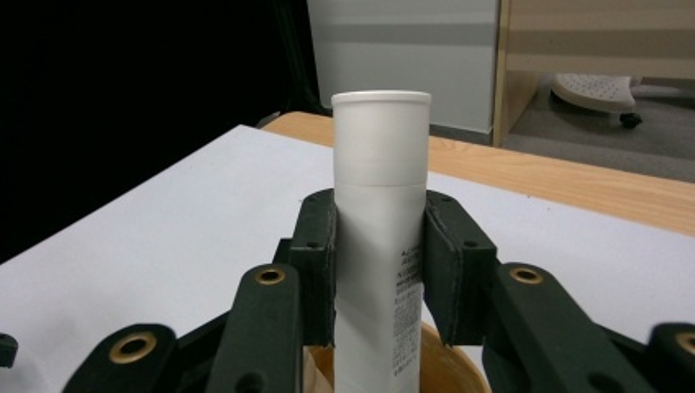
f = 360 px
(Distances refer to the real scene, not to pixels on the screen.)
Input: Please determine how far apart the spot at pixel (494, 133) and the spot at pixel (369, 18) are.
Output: about 697 mm
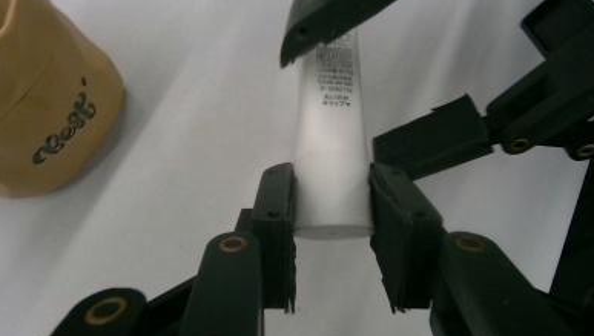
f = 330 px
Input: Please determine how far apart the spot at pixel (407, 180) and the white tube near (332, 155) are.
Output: about 20 mm
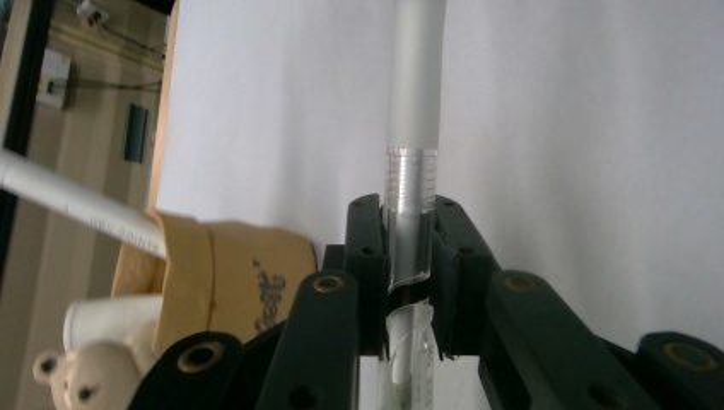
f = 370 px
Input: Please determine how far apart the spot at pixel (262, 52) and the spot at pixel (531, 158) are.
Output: about 221 mm
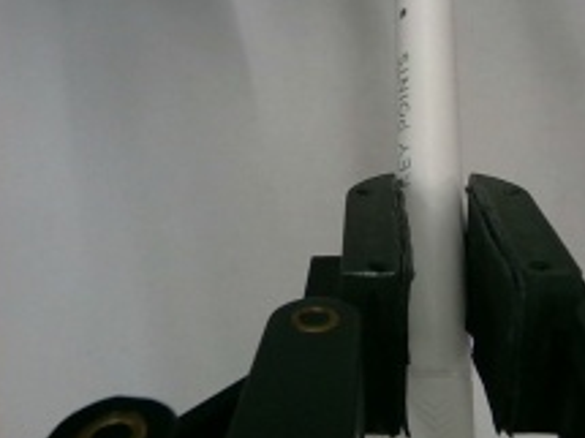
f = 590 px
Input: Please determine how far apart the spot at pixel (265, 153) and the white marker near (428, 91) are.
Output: about 112 mm
